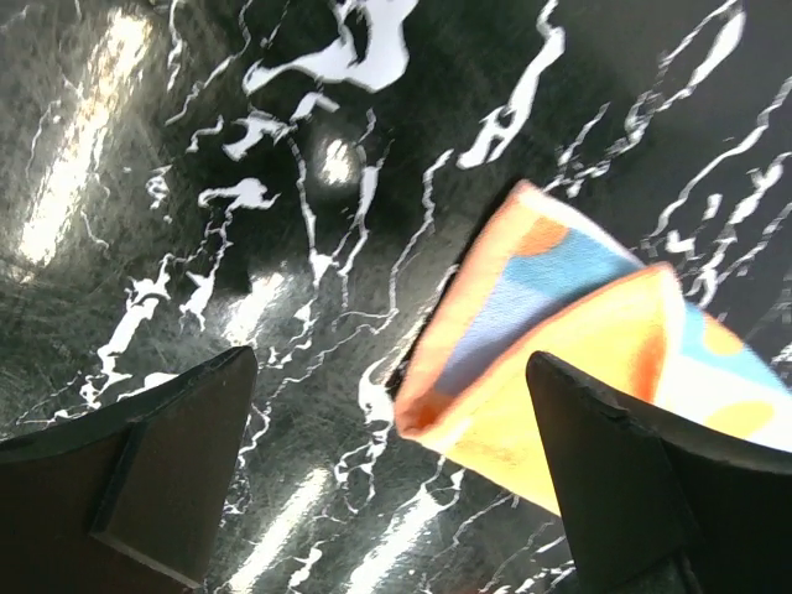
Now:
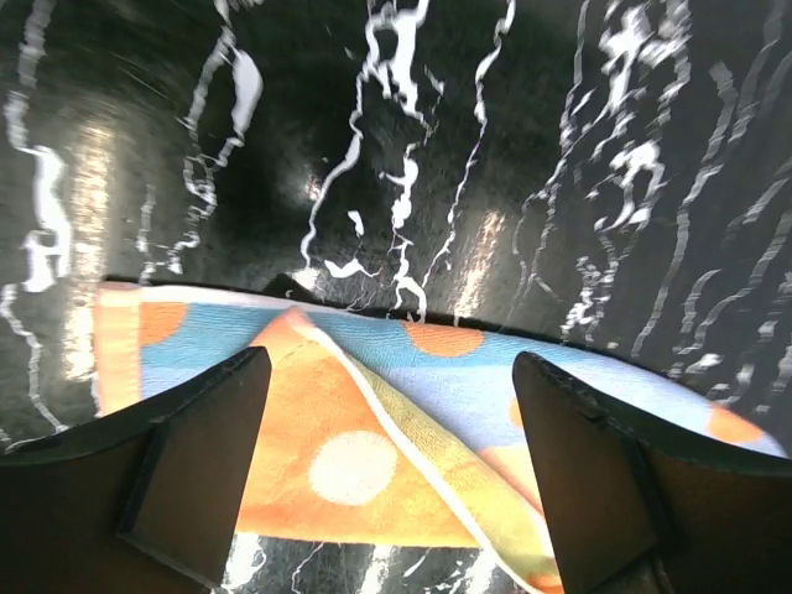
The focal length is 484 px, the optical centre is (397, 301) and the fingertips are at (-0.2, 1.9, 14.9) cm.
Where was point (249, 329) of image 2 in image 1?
[606, 270]
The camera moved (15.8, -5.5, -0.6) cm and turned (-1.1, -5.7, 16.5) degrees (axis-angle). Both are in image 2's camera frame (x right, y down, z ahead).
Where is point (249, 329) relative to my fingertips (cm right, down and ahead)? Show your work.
Match in image 1: (606, 270)
Lens distortion: small
With the camera's turn undone = (606, 270) rotated by (1.1, 5.7, -16.5) degrees = (646, 191)
Parallax in x = 646 - 249 = 397 px
Pixels from centre = 646 - 397 = 249 px
Depth = (focal length * move right - pixels from centre * move ahead) / parallax = (484 * 15.8 - 249 * (-0.6)) / 397 = (7647.2 - (-149.4)) / 397 = 7796.6 / 397 = 19.6 cm
Right of the camera = (x - centre x) * depth / focal length = (249 - 397) * 19.6 / 484 = -6.0 cm
Down from the camera = (y - centre y) * depth / focal length = (329 - 301) * 19.6 / 484 = 1.1 cm
From the fingertips = (right, down, depth) - fingertips = (-6.0, 1.1, 19.6) - (-0.2, 1.9, 14.9) = (-5.8, -0.8, 4.7) cm
Between the fingers? no
